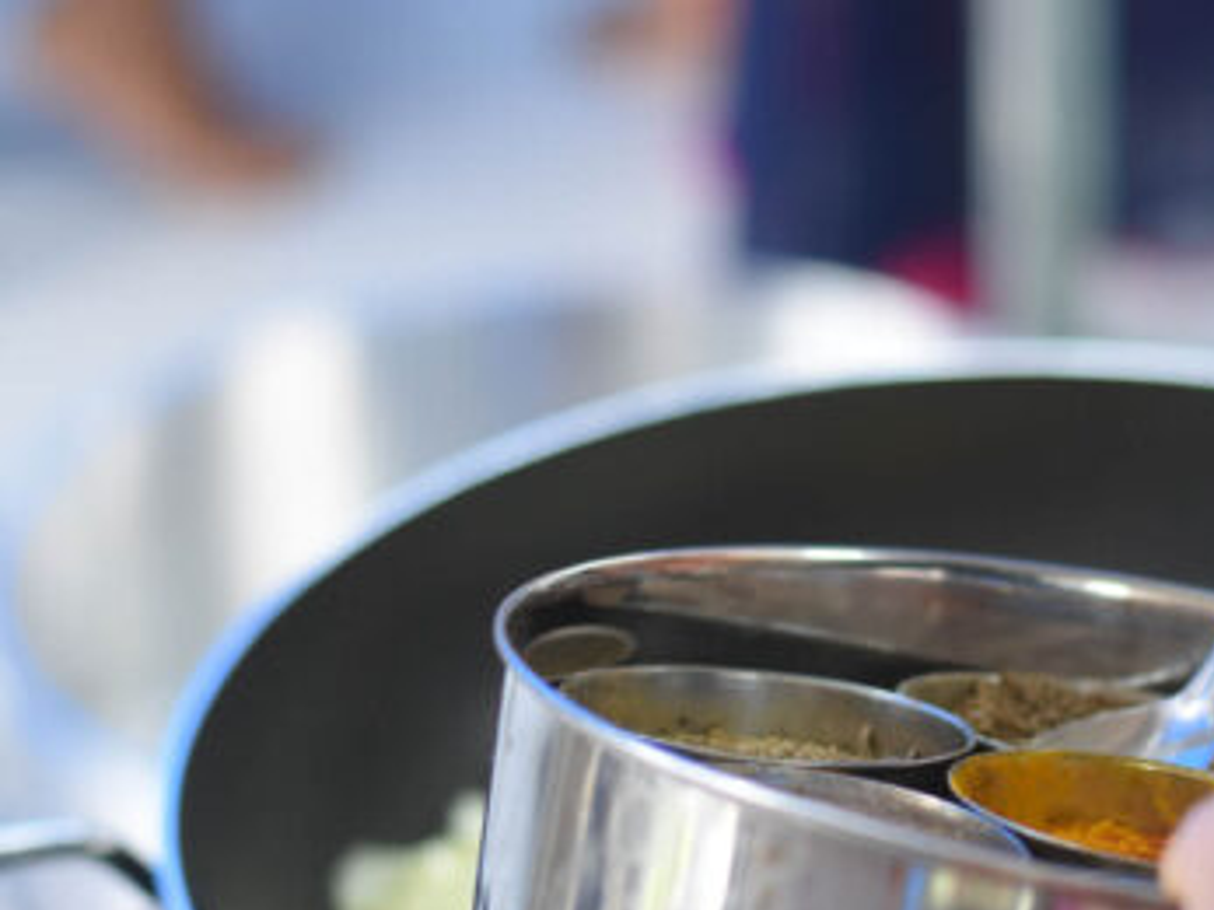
**Is the camera closer to the spot at pixel column 267, row 642 than to the small spice bowl at column 771, row 719? Answer yes or no.**
no

**Estimate the camera's range to the spot at pixel column 638, row 775. Measure in centimeters. Just the number.**
45.3

**Which is closer to the camera if you compare the spot at pixel column 641, row 813 and the spot at pixel column 1208, row 645?**
spot at pixel column 641, row 813

**Judging from the image, how far is the spot at pixel column 1208, row 645 from the small spice bowl at column 771, row 719? Measure in centimeters. Just the number.**
8.5

